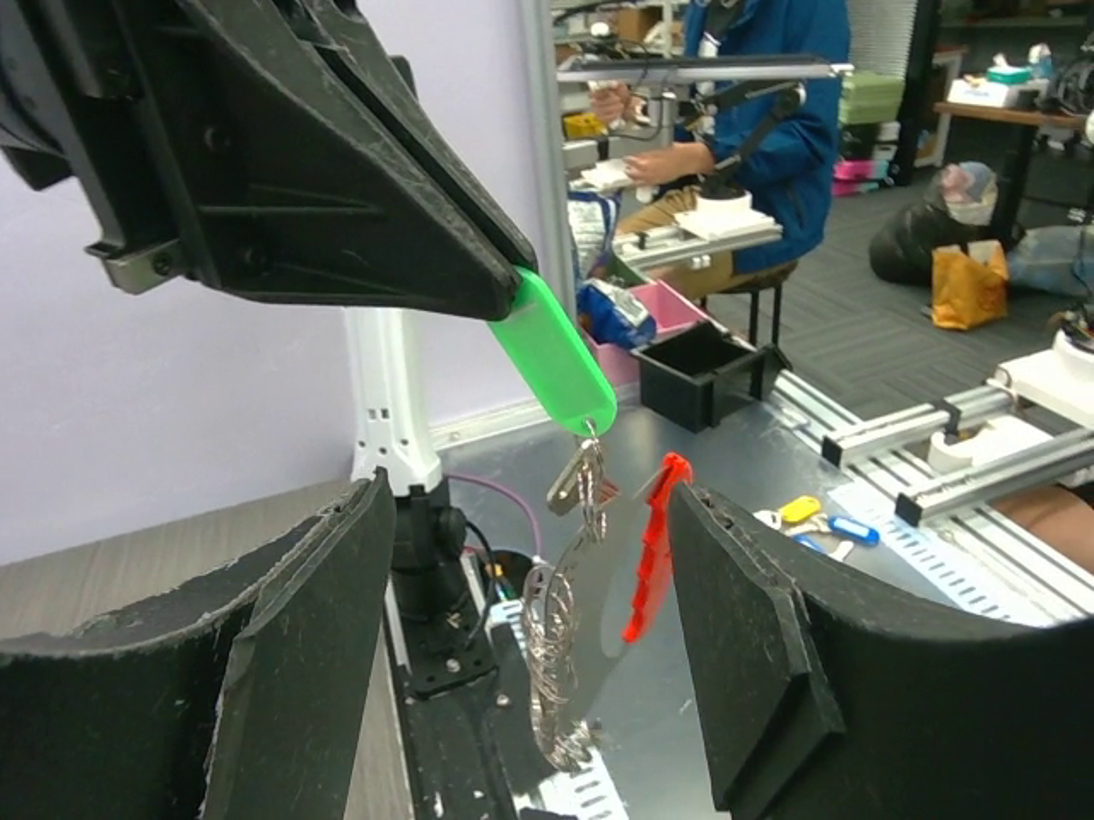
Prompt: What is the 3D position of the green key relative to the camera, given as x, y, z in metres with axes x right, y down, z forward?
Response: -0.002, -0.018, 0.162

